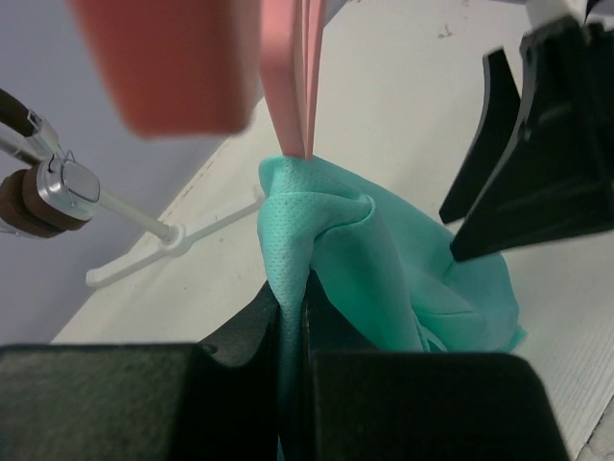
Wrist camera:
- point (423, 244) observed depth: 26.2 centimetres
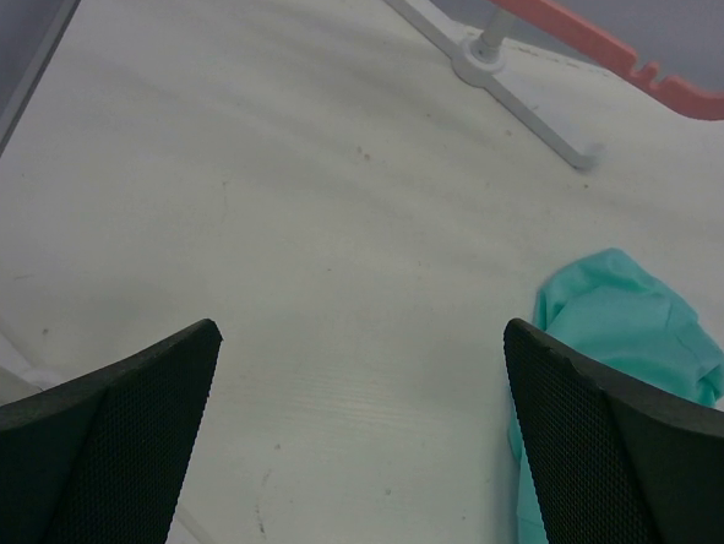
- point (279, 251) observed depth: 43.0 centimetres
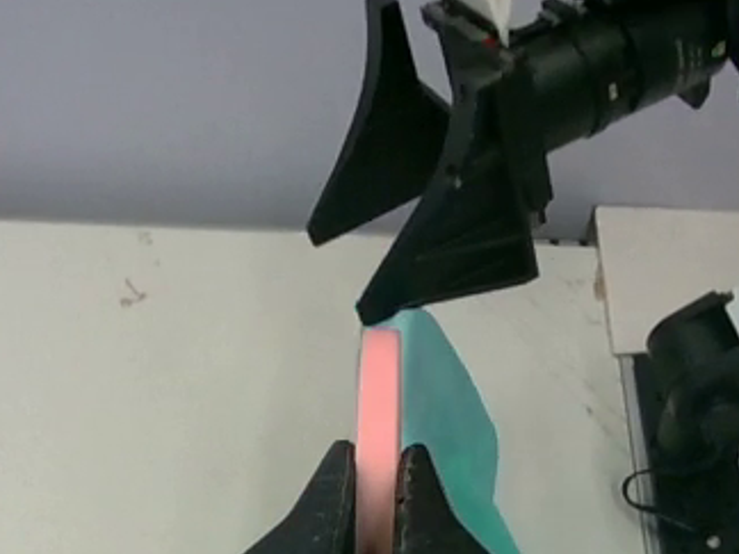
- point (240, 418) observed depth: 73.8 centimetres
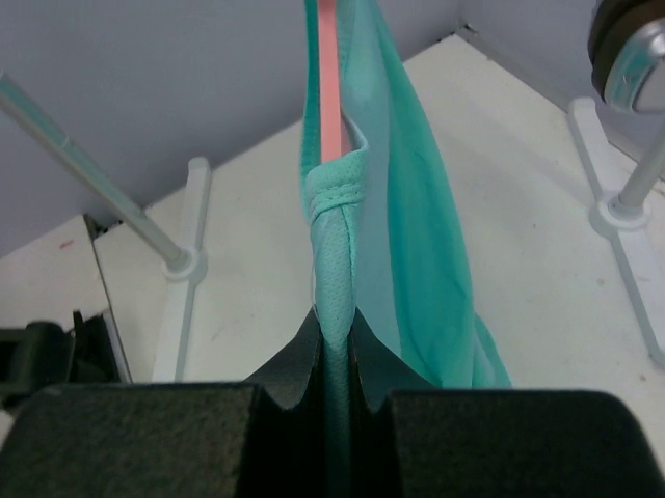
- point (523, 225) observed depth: 51.8 centimetres
